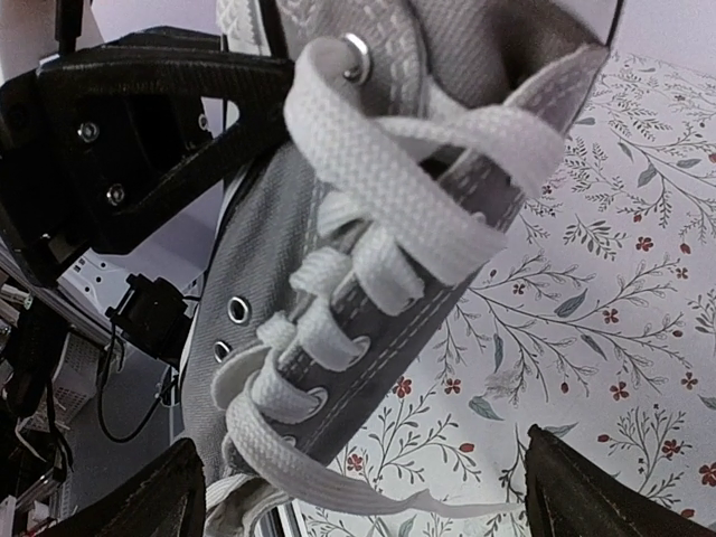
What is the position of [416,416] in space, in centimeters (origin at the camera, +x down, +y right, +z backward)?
(12.2, 4.6, -29.1)

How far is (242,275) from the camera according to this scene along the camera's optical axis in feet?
0.330

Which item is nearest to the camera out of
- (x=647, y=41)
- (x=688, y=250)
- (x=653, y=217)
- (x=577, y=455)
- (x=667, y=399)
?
(x=577, y=455)

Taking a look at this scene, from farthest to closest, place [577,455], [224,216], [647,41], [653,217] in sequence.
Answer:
1. [647,41]
2. [653,217]
3. [224,216]
4. [577,455]

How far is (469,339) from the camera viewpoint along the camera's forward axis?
312 mm

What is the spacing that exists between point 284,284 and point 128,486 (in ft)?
0.207

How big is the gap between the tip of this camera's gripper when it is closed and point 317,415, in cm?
2.5

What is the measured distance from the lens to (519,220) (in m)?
0.361

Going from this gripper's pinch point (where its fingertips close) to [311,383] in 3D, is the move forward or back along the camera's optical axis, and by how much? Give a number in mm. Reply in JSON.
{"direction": "back", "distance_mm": 22}

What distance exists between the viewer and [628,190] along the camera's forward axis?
30.8 centimetres

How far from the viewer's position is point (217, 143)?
8.8 cm

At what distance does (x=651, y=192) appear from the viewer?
0.289 meters

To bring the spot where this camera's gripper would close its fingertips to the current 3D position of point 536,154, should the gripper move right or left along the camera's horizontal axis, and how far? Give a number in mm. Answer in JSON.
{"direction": "right", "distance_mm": 23}

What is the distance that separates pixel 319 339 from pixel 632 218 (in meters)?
0.347

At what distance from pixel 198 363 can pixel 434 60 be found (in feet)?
0.370

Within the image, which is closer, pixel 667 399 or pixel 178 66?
pixel 178 66

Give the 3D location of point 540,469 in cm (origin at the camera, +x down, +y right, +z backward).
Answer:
(5.4, 4.9, -8.5)

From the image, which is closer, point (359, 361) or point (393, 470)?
point (359, 361)

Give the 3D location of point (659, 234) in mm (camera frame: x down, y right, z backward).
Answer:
(-28, 264, -263)

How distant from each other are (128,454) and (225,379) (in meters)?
0.539

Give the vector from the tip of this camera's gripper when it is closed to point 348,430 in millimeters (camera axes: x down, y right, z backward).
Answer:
(-9, -4, -1)

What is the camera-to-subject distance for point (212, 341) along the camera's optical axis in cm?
11.2

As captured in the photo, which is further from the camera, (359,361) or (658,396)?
(658,396)

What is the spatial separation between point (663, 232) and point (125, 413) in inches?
29.41

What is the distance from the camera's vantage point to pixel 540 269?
1.036 ft

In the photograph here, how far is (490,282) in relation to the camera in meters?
0.337
